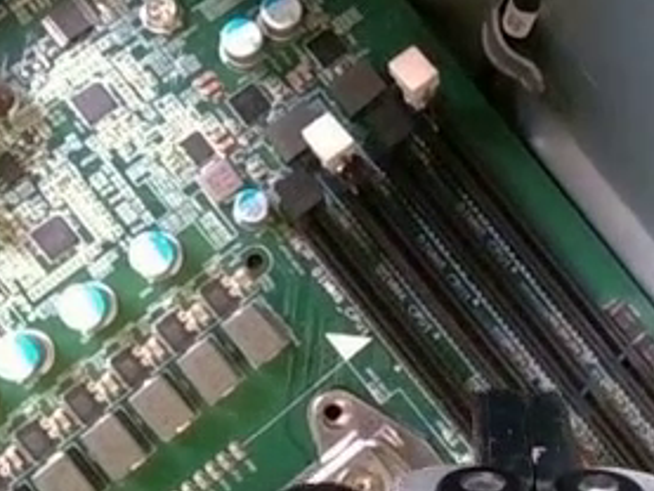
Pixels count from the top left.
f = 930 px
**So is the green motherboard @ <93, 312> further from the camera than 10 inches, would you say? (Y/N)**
N

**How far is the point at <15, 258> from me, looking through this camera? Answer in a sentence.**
The distance from the camera to the point at <15, 258> is 179 millimeters.

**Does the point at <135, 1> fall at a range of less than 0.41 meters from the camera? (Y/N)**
Y

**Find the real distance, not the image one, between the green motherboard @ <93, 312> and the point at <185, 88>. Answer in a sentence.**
The direct distance between the green motherboard @ <93, 312> and the point at <185, 88> works out to 46 millimeters.

